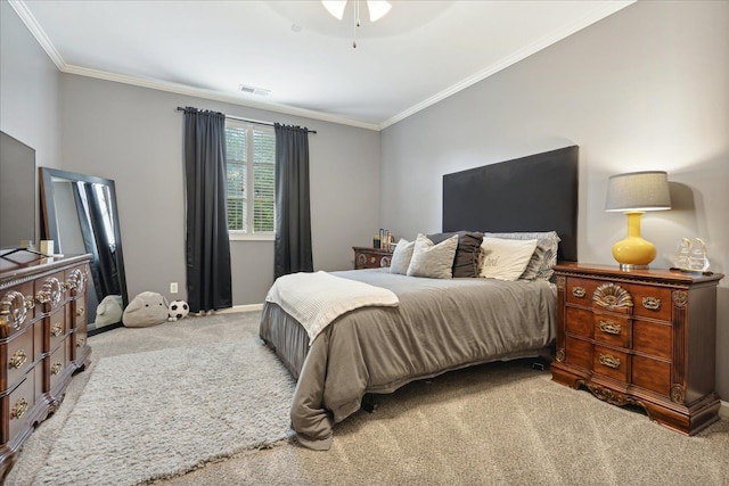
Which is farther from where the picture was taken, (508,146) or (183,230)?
(183,230)

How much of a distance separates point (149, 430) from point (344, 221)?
3642 mm

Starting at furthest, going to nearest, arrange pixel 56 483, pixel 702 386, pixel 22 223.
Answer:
pixel 22 223 → pixel 702 386 → pixel 56 483

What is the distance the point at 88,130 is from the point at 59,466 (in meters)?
3.41

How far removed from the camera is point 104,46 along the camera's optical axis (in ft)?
10.0

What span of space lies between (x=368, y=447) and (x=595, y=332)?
154 centimetres

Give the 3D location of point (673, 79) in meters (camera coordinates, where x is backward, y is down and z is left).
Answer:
(-2.13, -1.02, -1.93)

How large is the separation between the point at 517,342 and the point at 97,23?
401cm

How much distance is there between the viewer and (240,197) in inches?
172

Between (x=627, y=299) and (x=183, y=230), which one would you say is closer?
(x=627, y=299)

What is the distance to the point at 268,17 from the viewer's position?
263 cm

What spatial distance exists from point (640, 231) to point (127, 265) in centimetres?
469

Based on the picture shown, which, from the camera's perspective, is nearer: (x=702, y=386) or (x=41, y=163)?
(x=702, y=386)

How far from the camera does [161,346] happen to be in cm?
297

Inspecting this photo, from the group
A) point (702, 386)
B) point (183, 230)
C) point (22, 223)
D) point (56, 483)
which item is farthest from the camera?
point (183, 230)

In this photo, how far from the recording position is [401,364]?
1887mm

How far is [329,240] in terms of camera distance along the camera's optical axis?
16.1 feet

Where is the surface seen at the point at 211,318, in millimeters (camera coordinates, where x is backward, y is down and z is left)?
(-3934, 867, 1767)

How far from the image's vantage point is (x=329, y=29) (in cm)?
238

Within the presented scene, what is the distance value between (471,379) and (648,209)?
153 cm

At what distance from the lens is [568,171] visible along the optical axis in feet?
8.81

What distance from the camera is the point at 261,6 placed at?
8.18ft

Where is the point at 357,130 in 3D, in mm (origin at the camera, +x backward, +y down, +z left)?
(-5105, -1688, 111)
